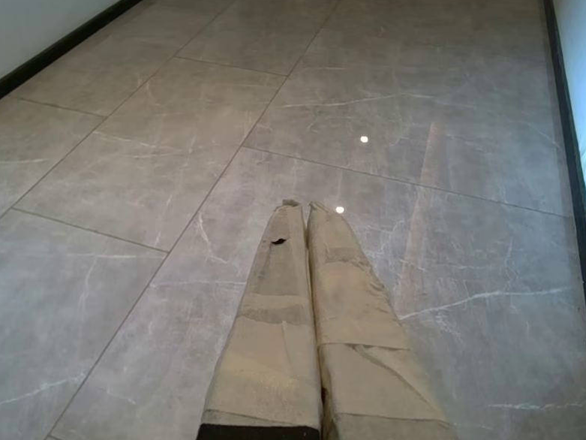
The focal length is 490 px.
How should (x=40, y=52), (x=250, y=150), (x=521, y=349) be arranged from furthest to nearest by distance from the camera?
1. (x=40, y=52)
2. (x=250, y=150)
3. (x=521, y=349)

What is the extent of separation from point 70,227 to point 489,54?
5.067ft

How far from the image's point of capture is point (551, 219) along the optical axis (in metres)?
1.173

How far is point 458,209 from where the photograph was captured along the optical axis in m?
1.184

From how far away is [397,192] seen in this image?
47.85 inches

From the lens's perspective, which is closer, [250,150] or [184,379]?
[184,379]

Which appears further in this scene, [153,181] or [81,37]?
[81,37]

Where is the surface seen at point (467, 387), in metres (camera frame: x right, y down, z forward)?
(0.296, 0.288, 0.840)

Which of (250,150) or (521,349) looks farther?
(250,150)

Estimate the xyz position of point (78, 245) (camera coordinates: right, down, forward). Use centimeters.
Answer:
(-46.8, 5.7, 102.9)

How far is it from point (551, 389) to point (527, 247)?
13.73 inches

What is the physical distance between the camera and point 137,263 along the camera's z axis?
100.5 cm

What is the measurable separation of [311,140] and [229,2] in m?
1.071

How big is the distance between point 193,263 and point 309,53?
41.43 inches

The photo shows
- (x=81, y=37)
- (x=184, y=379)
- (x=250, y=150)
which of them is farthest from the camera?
(x=81, y=37)

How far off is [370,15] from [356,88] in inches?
24.90

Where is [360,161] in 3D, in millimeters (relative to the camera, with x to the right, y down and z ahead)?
(175, -152, 1308)

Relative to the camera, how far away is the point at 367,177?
125.5 cm

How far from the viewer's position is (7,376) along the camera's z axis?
0.795m

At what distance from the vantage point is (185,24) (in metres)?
1.920

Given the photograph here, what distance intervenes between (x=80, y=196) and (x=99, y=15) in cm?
104.1

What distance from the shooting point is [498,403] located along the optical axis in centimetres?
82.2

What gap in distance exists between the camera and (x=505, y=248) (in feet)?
3.587
